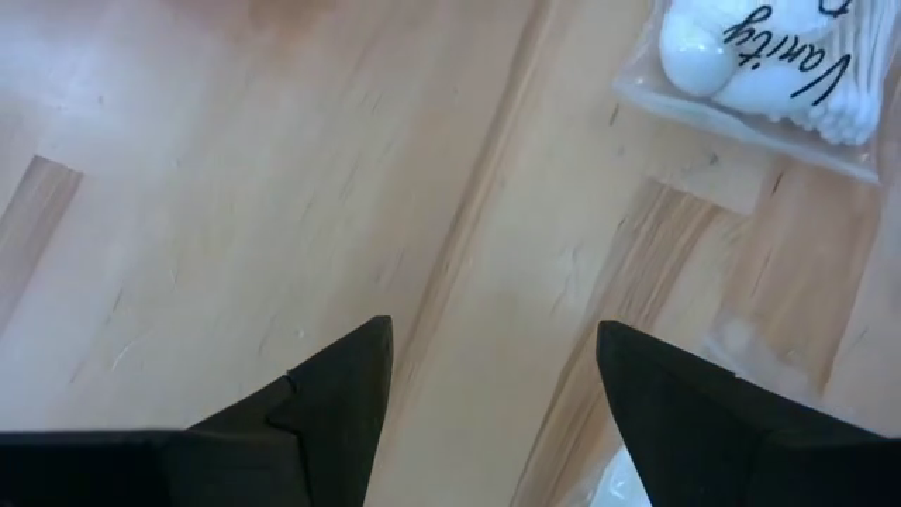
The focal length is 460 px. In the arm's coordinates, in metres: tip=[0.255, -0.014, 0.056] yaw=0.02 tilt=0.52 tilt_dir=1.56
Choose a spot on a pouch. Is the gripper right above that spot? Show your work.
Pouch: at (767, 64)
Going straight down, the gripper lands at: (480, 337)
Offset right in the picture ≈ 0.093 m
Offset up in the picture ≈ 0.088 m
Picture right, in the arm's axes = (cos(yaw), sin(yaw)) = (cos(0.02), sin(0.02)) = (1.000, 0.020)
Picture up, in the arm's axes = (-sin(yaw), cos(yaw)) = (-0.020, 1.000)
Move = offset right * picture right + offset up * picture up = 0.093 * (1.000, 0.020) + 0.088 * (-0.020, 1.000) = (0.091, 0.090) m
Goal = tip + move = (0.255, -0.014) + (0.091, 0.090) = (0.346, 0.076) m
Length of the move = sqrt(0.091^2 + 0.090^2) = 0.128 m
Lined up (within 0.02 m)? 0.128 >= 0.02, so no
